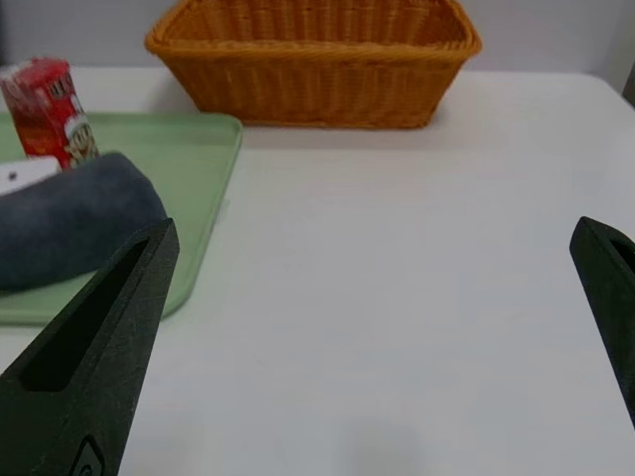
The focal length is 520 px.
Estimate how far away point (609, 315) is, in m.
0.101
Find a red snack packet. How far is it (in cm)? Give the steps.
Pixel: (36, 83)
Edges: (15, 126), (79, 103)
Size in the image = sqrt((79 - 15)^2 + (126 - 103)^2) = 68 px
Actual size: about 5.0 cm
Depth = focal length * actual size / size in the image = 520 * 5.0 / 68 = 38.2 cm
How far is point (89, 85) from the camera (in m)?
0.561
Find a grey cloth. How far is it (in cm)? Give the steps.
Pixel: (32, 236)
Edges: (34, 185), (68, 278)
Size in the image = sqrt((68 - 34)^2 + (278 - 185)^2) = 99 px
Actual size: about 6.0 cm
Depth = focal length * actual size / size in the image = 520 * 6.0 / 99 = 31.5 cm
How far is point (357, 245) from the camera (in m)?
0.355
